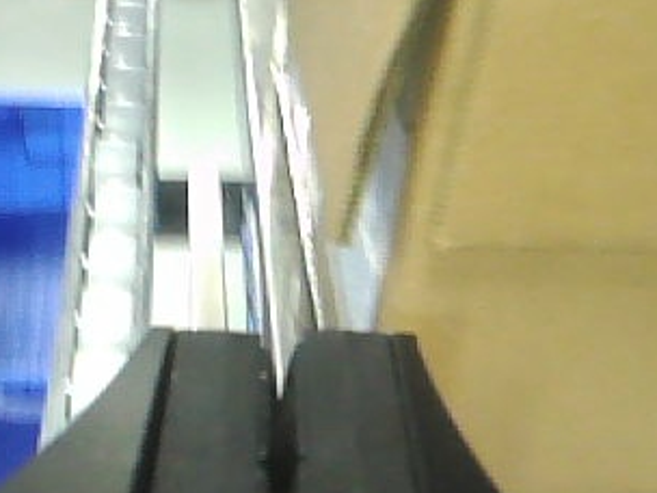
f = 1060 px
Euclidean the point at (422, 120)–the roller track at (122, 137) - 306 mm
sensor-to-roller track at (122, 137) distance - 522 mm
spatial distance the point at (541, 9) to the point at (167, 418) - 144 mm
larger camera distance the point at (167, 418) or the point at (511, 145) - the point at (511, 145)
